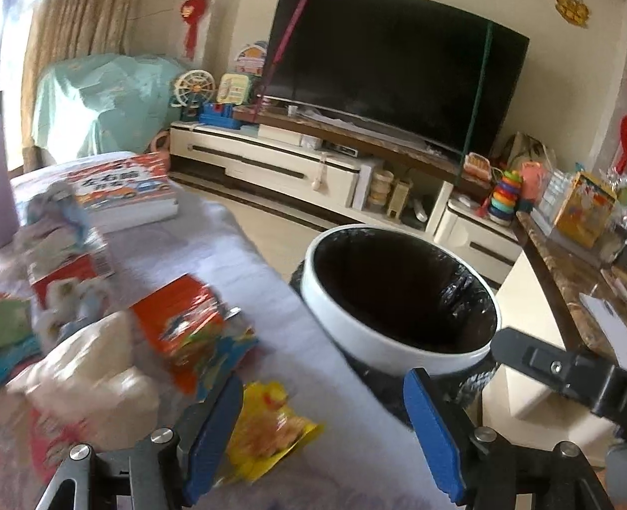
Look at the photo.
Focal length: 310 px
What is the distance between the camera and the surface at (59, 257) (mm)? 179
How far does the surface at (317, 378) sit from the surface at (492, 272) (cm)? 122.3
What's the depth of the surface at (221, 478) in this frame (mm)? 114
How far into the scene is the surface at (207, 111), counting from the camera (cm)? 146.6
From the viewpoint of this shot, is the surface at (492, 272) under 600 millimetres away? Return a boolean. False
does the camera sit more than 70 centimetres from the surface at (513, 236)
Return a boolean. True
